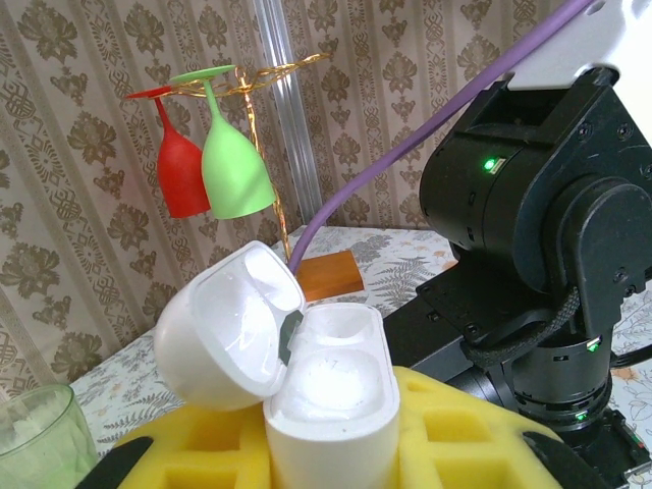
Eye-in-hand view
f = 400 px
Q: Would the charging case at (x=331, y=397) be more than 3 centimetres from the camera in this shot?
A: Yes
Q: How far off is the green cup at (x=36, y=438) from whoever took this picture? Roughly is fine. Write numbers in words.
A: Thirty-two centimetres
Q: Depth of the surface at (x=565, y=80) from the viewer? Roughly is fine. Write numbers in words.
A: Fourteen centimetres
Q: If you measured from the camera, would the surface at (x=21, y=19) or the surface at (x=108, y=156) be closer?
A: The surface at (x=21, y=19)
Q: camera to the surface at (x=288, y=356) distance pls
Roughly is fine. Write numbers in words.
A: Seven centimetres
Q: The surface at (x=376, y=295) is how far from the camera? Roughly is fine. Write numbers in words.
A: Fifty-nine centimetres
Q: depth from camera for the surface at (x=553, y=323)
Roughly is fine. Write numbers in words.
A: Fifteen centimetres
Q: What's the depth of the surface at (x=611, y=89) in this frame? Roughly is fine. Write numbers in words.
A: Thirteen centimetres
